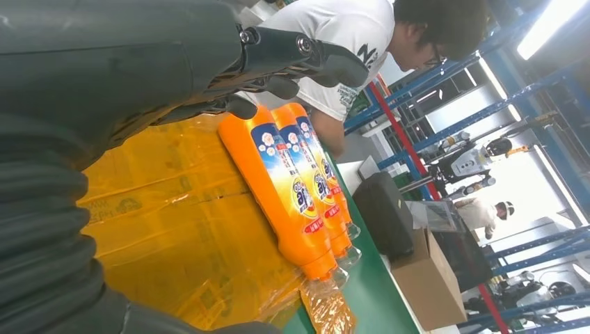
Prompt: Let me know the depth of the spot at (351, 255). Answer in centimetres. Roughly is fine.
Response: I'd estimate 52 centimetres.

Prompt: Tell me the distance from the camera to the spot at (97, 172). Answer in centimetres. Roughly is fine.
Response: Its depth is about 26 centimetres.

Prompt: I'm wondering how far the spot at (97, 172) is from the spot at (351, 255). Answer in centimetres. Roughly is fine.
Response: Approximately 40 centimetres.

